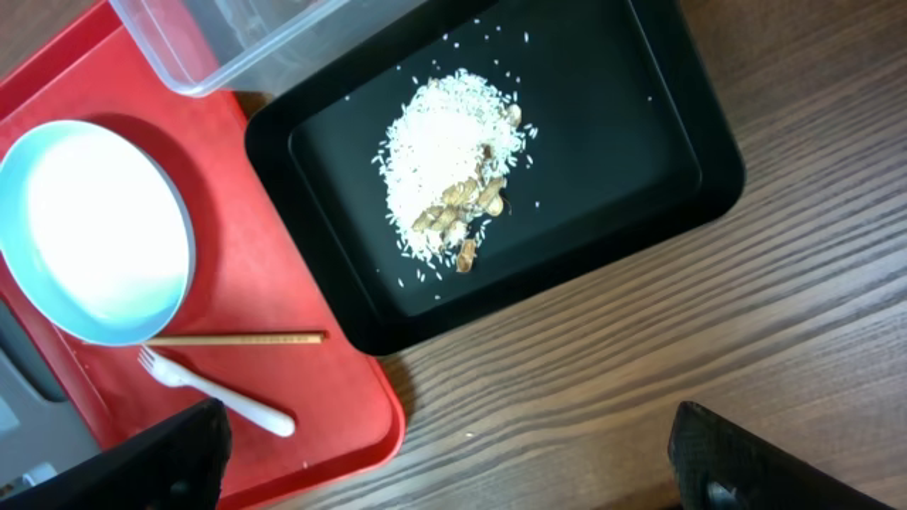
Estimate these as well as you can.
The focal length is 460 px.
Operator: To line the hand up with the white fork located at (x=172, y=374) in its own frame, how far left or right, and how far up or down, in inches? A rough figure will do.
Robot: 10 inches to the left; 8 inches down
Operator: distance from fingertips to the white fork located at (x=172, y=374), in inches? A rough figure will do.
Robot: roughly 16 inches
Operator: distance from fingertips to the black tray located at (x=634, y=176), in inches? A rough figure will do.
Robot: roughly 10 inches
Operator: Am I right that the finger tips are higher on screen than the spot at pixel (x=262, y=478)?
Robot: yes
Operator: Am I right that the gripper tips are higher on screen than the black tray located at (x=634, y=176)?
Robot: no
